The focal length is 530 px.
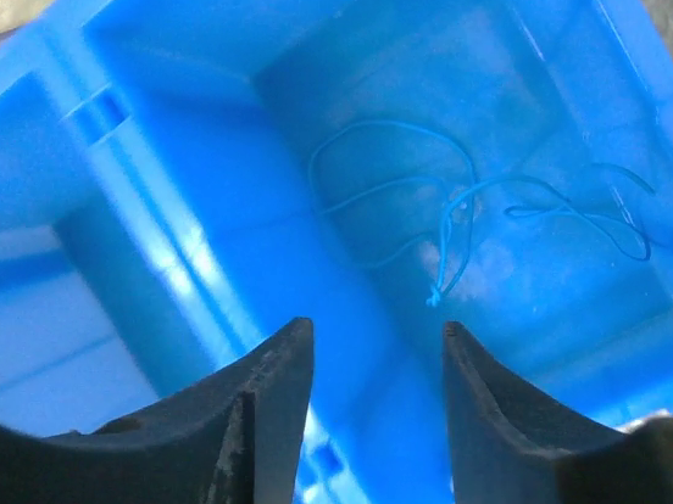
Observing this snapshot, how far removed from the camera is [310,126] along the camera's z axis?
27.3 cm

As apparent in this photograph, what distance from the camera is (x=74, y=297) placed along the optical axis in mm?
319

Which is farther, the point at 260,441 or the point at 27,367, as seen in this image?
the point at 27,367

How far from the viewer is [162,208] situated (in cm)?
17.9

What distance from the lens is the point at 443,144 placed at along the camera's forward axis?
255 mm

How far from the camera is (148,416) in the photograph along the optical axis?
0.264 feet

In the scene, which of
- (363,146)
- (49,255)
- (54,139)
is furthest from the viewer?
(49,255)

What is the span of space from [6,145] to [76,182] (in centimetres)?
6.8

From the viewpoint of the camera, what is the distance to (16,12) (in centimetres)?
31.4

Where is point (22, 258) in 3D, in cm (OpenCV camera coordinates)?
(-16.8, 0.4, 30.4)

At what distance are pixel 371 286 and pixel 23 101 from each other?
0.538 ft

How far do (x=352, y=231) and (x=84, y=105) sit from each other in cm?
13.5

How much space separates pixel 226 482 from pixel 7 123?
0.607 feet

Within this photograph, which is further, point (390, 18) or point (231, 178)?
point (390, 18)

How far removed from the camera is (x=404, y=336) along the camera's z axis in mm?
274

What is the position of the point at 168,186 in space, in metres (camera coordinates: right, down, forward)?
(-0.053, -0.021, 0.177)

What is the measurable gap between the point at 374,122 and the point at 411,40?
0.042 meters

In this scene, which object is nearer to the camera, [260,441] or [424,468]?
[260,441]

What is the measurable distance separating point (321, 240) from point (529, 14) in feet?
0.451

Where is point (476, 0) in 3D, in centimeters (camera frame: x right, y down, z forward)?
(6.4, -11.6, 23.9)

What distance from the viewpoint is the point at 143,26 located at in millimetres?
190

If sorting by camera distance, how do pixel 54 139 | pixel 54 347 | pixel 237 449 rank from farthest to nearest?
pixel 54 347, pixel 54 139, pixel 237 449

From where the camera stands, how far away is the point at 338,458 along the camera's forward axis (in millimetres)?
176
